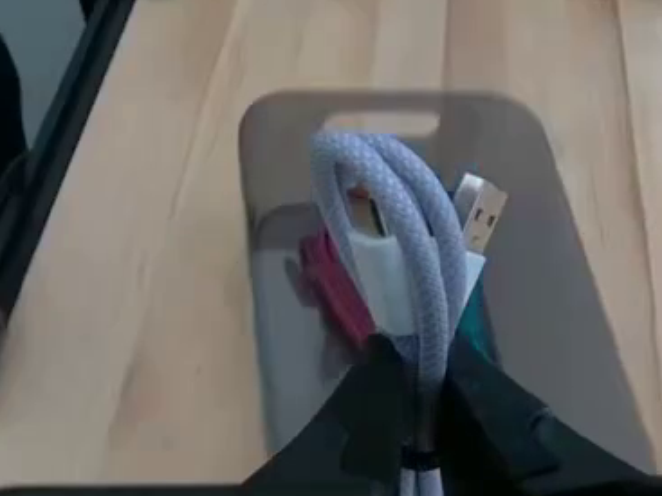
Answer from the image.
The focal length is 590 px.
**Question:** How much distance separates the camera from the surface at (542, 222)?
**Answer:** 34.8 centimetres

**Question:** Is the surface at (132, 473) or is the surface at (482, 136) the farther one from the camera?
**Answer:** the surface at (482, 136)

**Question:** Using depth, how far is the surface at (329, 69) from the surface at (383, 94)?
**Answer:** 3.8 centimetres

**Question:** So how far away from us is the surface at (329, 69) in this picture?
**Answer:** 37.5 centimetres

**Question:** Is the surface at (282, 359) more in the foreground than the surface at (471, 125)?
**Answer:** yes

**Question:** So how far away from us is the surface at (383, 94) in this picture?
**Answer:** 37.3 centimetres

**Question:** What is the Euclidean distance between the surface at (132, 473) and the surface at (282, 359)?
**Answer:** 8.2 centimetres

